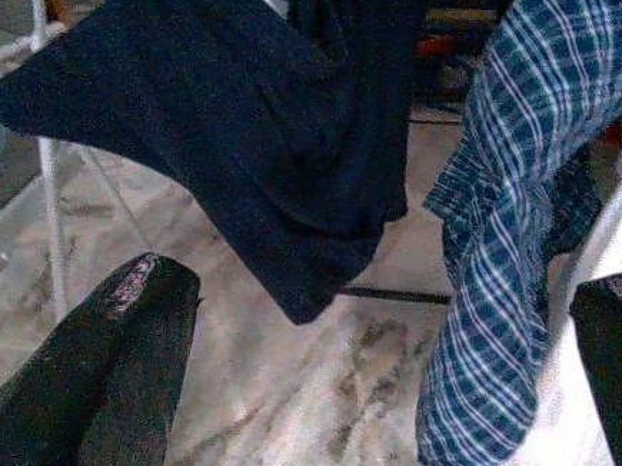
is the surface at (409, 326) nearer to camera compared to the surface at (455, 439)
No

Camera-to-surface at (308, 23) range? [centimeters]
43.8

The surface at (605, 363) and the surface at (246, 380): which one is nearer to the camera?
surface at (605, 363)

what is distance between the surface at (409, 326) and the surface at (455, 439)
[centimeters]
69.9

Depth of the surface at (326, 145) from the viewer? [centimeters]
48.8

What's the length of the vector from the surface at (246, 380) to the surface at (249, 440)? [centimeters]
11.8

